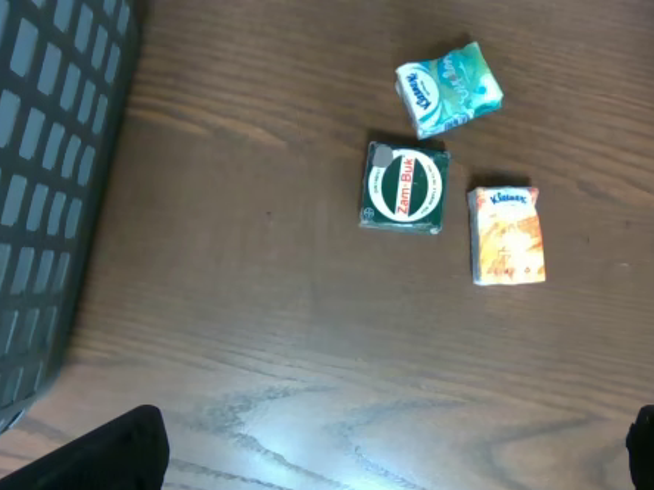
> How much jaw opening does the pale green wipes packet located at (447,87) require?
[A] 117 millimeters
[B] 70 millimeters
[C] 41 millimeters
[B]
